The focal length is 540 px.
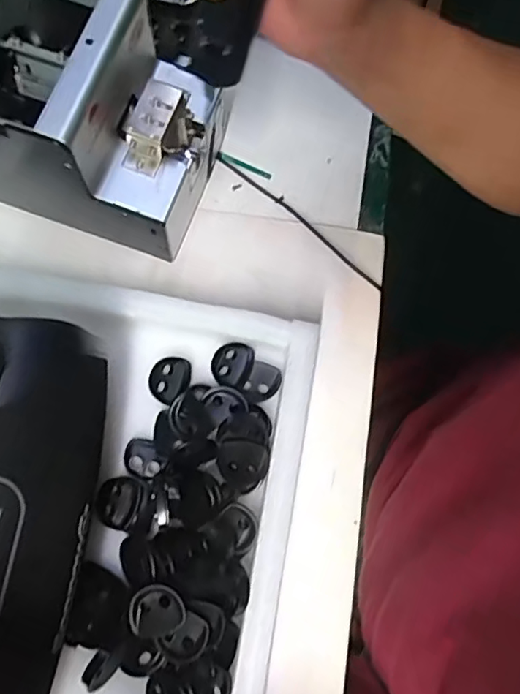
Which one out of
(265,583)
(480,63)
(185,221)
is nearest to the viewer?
(480,63)

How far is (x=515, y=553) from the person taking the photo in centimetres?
25.3

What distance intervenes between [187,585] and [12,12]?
1.316 ft

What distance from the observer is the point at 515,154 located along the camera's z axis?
347 mm

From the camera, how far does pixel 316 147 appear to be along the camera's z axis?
18.47 inches

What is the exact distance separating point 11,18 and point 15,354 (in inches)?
9.41

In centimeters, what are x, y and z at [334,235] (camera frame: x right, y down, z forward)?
(6.2, -9.5, 45.8)

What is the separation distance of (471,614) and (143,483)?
220mm

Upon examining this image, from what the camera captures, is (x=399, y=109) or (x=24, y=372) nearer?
(x=24, y=372)

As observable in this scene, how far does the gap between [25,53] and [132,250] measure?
0.157 meters

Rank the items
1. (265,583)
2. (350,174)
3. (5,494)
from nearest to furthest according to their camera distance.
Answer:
(5,494) < (265,583) < (350,174)

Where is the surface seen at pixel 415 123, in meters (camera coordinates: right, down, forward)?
(0.095, -0.137, 0.332)

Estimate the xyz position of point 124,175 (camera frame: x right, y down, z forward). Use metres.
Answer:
(-0.097, -0.122, 0.374)

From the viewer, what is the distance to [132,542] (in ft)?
1.225

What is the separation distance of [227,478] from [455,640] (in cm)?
16.2

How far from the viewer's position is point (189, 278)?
0.444 m

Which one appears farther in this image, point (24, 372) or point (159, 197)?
point (159, 197)

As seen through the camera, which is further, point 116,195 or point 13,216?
point 13,216

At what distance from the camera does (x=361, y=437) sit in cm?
44.0

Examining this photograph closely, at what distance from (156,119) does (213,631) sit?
33.9cm

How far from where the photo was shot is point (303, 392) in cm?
38.9

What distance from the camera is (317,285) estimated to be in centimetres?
45.1

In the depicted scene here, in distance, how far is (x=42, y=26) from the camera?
378 millimetres
